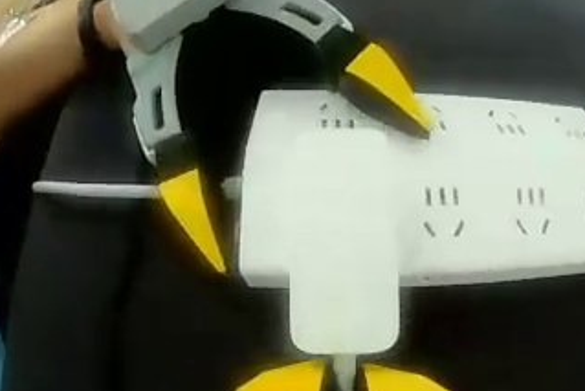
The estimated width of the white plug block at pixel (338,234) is 3.1 centimeters.
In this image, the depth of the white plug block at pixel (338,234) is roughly 10.9 centimeters.
